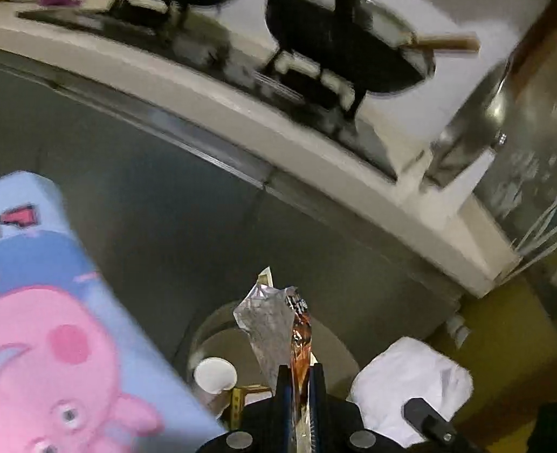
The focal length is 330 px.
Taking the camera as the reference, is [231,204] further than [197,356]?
Yes

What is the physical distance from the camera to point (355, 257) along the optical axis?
454mm

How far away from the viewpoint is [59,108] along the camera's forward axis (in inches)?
15.71

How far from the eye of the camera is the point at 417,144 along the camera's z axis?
0.86 m

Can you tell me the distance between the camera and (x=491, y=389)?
0.36 m

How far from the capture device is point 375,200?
401mm

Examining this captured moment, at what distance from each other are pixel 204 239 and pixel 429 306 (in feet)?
1.19

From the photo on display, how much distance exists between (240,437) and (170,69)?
0.43 meters

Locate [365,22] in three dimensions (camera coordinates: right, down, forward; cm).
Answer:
(11.2, -28.9, 38.5)

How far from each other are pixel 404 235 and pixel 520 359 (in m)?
0.25

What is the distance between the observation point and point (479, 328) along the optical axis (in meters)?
0.43

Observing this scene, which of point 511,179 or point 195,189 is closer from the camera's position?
point 195,189

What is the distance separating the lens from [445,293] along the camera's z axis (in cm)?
46.0

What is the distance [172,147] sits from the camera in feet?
1.36

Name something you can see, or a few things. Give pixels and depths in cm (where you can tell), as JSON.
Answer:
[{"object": "white counter", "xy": [206, 81], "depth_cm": 39.9}, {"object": "white paper cup", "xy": [215, 373], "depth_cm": 34.9}, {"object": "crumpled snack wrapper", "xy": [276, 329]}, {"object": "white tissue", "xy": [417, 383]}, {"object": "pink cartoon pig", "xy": [7, 351]}, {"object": "round trash bin", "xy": [217, 335], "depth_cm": 35.5}]

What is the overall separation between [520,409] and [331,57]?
0.56 metres

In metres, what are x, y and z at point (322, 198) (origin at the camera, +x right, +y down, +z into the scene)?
(0.056, -0.036, 0.423)

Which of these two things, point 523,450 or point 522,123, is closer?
point 523,450
